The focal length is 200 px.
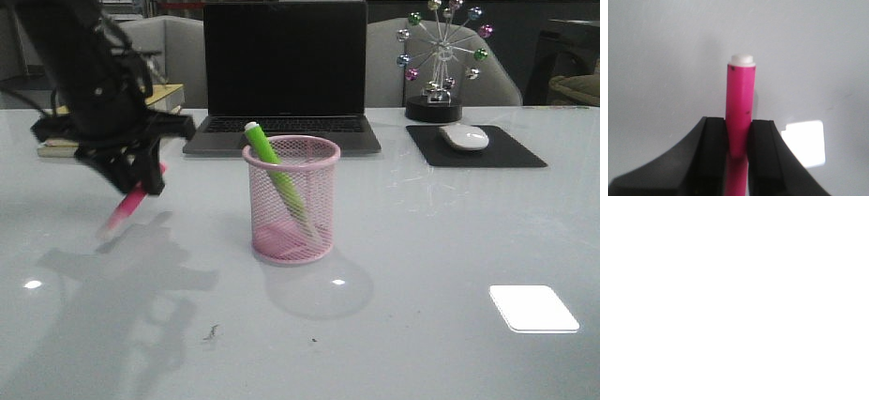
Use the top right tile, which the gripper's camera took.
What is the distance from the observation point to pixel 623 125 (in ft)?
0.502

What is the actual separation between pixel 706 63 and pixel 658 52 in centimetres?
3.6

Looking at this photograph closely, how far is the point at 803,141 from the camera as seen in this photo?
167mm

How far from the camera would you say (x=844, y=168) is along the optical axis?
0.172 m

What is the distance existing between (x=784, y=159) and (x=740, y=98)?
0.034 meters

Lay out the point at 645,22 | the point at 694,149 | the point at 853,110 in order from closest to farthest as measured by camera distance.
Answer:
the point at 694,149 < the point at 645,22 < the point at 853,110

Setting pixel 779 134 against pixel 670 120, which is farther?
pixel 670 120

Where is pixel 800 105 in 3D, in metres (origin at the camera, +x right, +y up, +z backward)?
(0.051, -0.014, -0.165)

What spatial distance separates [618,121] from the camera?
6.01 inches

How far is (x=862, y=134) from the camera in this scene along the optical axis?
0.172 metres

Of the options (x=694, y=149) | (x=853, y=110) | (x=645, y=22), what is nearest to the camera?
(x=694, y=149)

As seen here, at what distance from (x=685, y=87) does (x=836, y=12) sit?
13.3 centimetres

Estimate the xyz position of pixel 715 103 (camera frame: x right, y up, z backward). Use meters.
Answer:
(-0.018, -0.012, -0.159)

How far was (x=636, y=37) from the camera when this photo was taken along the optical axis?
0.489 ft

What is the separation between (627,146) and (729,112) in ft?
0.328

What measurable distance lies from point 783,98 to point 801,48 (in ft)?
0.139

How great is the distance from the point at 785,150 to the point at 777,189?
20 mm

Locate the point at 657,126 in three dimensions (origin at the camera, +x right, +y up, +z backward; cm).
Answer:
(-6.2, -2.9, -15.5)

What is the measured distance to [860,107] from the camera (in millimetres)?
169

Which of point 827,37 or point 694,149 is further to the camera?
point 827,37

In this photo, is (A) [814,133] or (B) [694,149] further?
(A) [814,133]

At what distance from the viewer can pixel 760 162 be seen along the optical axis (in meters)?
0.078

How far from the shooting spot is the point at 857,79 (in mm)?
167
